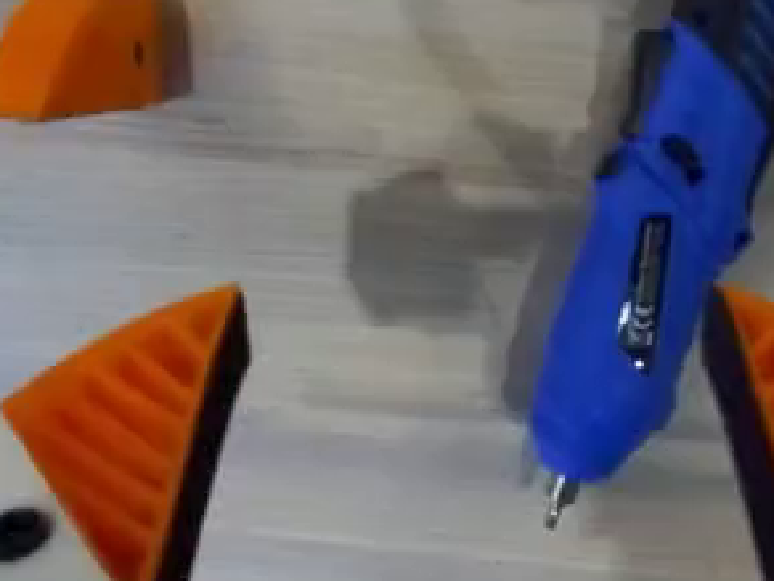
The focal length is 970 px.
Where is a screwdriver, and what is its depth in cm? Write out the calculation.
Pixel: (671, 266)
Endpoints: (597, 173), (751, 223)
Apparent span = sqrt((751 - 597)^2 + (223 - 173)^2) = 162 px
Real span ≈ 5.1 cm
Depth = focal length * real span / apparent span = 970 * 5.1 / 162 = 30.5 cm
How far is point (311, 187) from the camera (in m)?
0.35
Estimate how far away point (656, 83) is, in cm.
30.3
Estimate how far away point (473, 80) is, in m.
0.34
